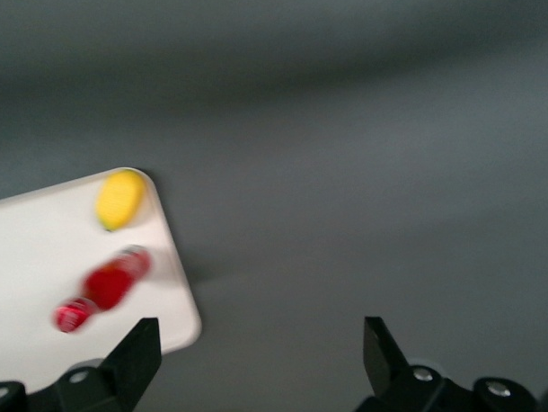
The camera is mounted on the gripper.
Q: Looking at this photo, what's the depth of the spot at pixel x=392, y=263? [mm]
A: 527 mm
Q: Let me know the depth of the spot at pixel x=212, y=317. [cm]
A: 50.3 cm
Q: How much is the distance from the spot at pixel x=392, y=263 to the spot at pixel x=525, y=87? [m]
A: 0.342 m
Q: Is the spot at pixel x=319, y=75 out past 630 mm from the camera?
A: nope
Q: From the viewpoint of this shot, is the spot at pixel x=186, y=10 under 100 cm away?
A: yep
